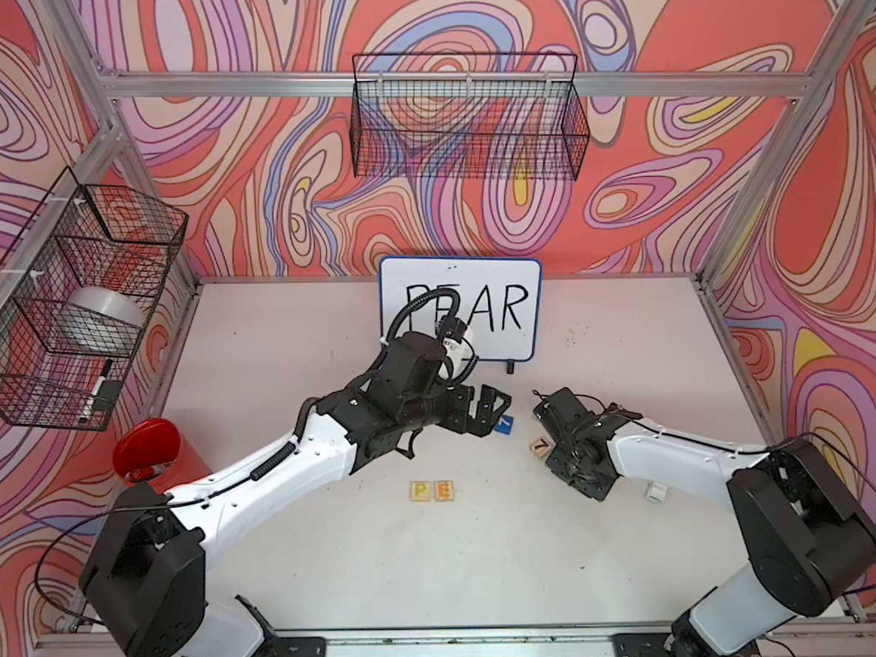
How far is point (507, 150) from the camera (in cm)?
103.2
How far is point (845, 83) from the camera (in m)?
0.863
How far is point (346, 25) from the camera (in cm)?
86.4
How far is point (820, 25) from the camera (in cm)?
85.3
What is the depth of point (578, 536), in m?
0.866
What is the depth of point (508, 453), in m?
0.951
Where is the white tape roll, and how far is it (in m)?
(97, 317), 0.706 m
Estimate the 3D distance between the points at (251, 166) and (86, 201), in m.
0.307
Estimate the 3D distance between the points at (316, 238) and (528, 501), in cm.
69.6
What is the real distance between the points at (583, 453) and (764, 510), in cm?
24.0
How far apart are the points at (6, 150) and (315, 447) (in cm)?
60.7
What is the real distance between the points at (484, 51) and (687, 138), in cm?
42.6
